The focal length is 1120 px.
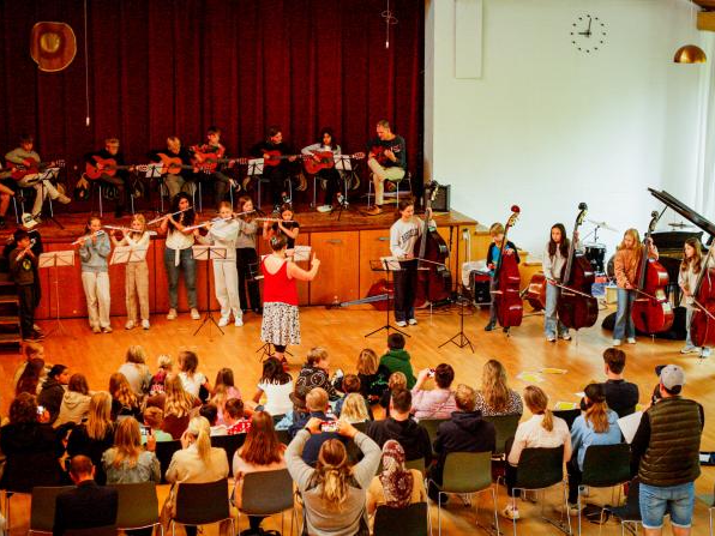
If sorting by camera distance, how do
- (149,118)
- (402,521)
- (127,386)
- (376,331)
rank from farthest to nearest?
(149,118) → (376,331) → (127,386) → (402,521)

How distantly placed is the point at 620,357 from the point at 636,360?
3.81 metres

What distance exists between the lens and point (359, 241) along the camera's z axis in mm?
14766

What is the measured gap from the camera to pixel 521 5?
16.1m

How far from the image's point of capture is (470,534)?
8292 mm

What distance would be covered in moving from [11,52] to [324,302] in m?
5.43

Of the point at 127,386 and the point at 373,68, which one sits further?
the point at 373,68

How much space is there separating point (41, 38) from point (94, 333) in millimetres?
4309

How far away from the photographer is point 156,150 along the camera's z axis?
14908 mm

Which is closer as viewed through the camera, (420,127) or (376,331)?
(376,331)

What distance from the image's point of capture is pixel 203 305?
14.4 metres

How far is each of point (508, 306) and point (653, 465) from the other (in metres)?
5.79

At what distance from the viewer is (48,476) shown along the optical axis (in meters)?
7.90

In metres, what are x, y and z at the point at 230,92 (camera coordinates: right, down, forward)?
(-1.83, -2.53, 16.15)

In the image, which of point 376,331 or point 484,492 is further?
point 376,331

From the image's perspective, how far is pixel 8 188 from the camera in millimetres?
13895

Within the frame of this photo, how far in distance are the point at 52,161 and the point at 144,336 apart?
3608 mm

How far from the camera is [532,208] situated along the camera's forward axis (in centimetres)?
1680

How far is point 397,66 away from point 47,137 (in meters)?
5.20

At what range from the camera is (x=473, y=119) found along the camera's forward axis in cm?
1627

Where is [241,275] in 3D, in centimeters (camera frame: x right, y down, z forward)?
(-147, 9, 1422)

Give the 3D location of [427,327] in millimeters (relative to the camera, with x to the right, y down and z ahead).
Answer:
(860, 735, 13674)

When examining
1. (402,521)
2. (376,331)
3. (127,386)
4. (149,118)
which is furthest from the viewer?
(149,118)
